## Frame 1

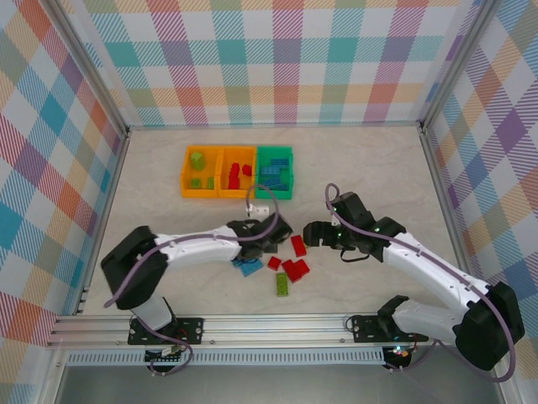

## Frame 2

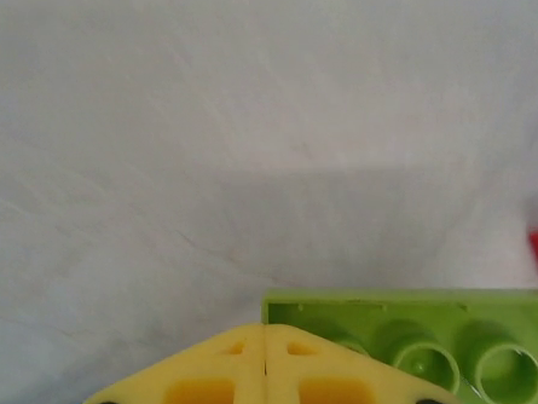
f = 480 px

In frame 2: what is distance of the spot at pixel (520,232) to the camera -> Approximately 5.8 in.
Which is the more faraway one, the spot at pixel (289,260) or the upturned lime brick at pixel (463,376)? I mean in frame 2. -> The spot at pixel (289,260).
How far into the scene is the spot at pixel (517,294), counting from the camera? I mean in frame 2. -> Approximately 3.9 in.
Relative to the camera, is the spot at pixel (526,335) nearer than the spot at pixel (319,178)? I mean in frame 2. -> Yes.
